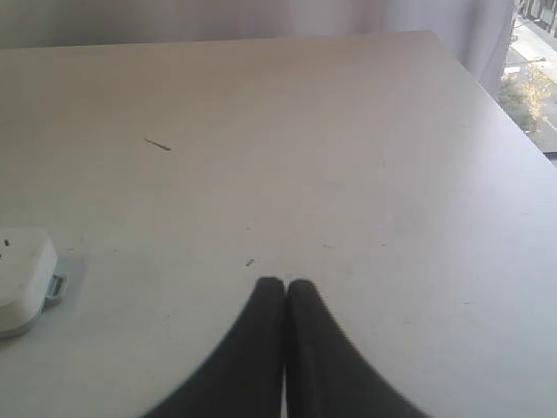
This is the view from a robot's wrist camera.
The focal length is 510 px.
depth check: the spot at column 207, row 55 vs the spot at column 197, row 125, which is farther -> Comparing how far the spot at column 207, row 55 and the spot at column 197, row 125 are from the camera, the farther is the spot at column 207, row 55.
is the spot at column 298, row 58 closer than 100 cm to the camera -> yes
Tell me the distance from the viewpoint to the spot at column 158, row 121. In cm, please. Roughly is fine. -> From where the picture was taken, the spot at column 158, row 121 is about 51 cm away.
